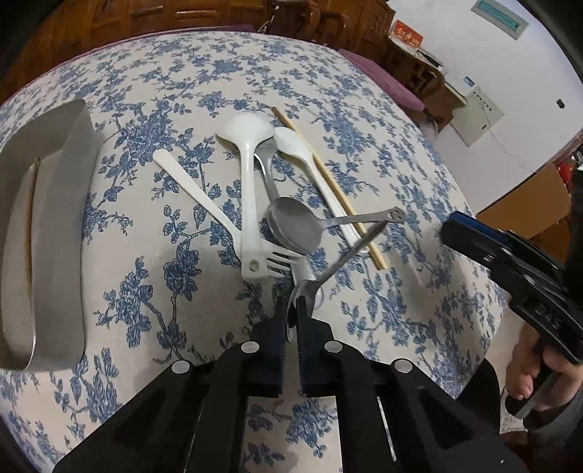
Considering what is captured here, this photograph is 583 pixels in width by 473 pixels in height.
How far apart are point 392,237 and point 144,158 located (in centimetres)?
24.1

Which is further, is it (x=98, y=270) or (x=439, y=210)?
(x=439, y=210)

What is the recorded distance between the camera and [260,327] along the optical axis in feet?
0.32

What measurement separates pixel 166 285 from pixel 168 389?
83 millimetres

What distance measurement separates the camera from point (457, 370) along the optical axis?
0.17 meters

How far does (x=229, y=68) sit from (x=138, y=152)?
0.22m

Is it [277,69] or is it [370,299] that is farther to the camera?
[277,69]

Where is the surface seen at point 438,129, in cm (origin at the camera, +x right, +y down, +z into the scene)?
(113.9, -91.2, 127.5)

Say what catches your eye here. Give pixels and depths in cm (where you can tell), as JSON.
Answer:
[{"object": "smaller white spoon", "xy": [299, 145], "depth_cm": 19.1}, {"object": "blue-flowered tablecloth", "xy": [364, 91], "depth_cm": 35.7}, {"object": "grey metal box", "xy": [78, 218]}, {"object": "chopstick", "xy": [28, 218]}, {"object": "smiley-handled metal spoon", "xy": [294, 226], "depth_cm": 14.6}, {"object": "white ladle spoon", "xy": [247, 160], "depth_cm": 16.5}]

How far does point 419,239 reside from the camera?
8.58 inches

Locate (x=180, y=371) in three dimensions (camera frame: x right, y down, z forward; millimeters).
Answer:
(-39, 44, 63)

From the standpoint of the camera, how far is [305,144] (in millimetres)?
195

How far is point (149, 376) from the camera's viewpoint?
9.8cm

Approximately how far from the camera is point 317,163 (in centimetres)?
20.4

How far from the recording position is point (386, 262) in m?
0.19

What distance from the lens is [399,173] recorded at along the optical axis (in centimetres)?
25.5

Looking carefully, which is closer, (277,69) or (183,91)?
(183,91)

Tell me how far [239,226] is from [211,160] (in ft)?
0.22
